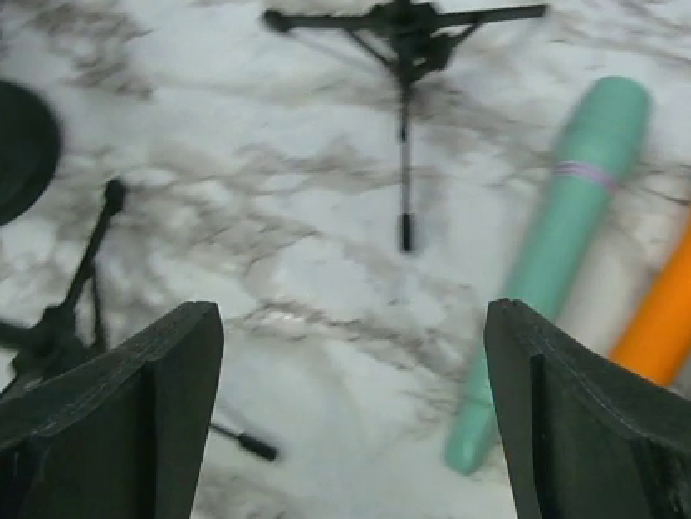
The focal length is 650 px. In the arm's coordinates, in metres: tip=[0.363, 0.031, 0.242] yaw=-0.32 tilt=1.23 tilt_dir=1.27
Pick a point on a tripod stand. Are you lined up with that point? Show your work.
Tripod stand: at (411, 25)
Going straight down, the gripper lands at: (398, 409)
Offset right in the picture ≈ 0.016 m
Offset up in the picture ≈ 0.195 m
Picture right, in the arm's axes = (cos(yaw), sin(yaw)) = (cos(-0.32), sin(-0.32)) = (0.949, -0.315)
Picture up, in the arm's axes = (-sin(yaw), cos(yaw)) = (0.315, 0.949)
Move = offset right · picture right + offset up · picture up = 0.016 · (0.949, -0.315) + 0.195 · (0.315, 0.949) = (0.077, 0.180) m
New position = tip + move = (0.363, 0.031) + (0.077, 0.180) = (0.440, 0.211) m
Length of the move = √(0.077² + 0.180²) = 0.196 m
Lined up (within 0.02 m)? 0.196 ≥ 0.02, so no
